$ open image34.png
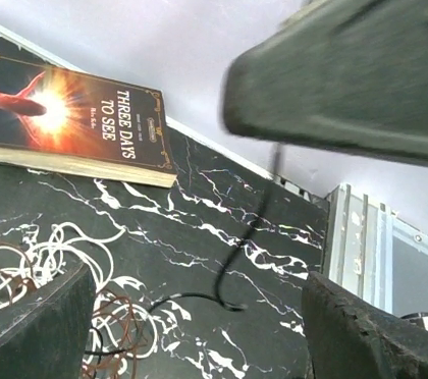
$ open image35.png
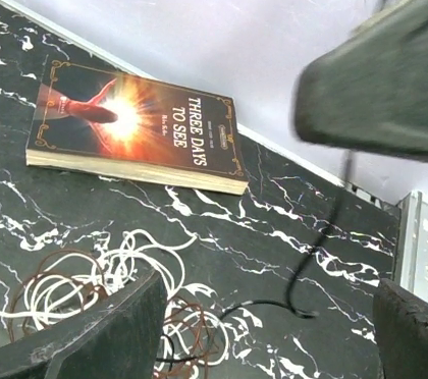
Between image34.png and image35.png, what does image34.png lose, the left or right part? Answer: left
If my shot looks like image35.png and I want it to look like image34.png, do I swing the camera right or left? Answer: right
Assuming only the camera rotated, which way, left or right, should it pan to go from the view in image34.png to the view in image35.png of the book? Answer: left
